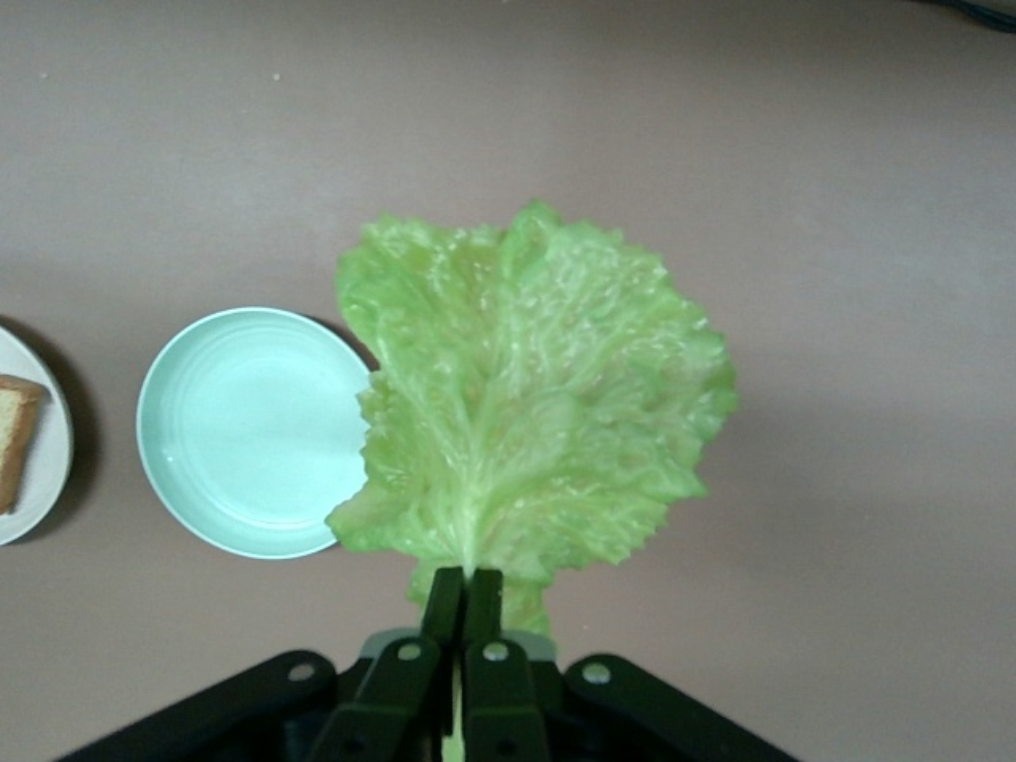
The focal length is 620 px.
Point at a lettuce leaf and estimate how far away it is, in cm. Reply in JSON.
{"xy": [548, 396], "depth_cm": 15.8}
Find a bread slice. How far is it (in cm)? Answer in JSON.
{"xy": [19, 392], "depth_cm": 47.4}
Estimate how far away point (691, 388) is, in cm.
16.0
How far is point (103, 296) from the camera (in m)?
0.484
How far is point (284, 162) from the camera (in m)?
0.464
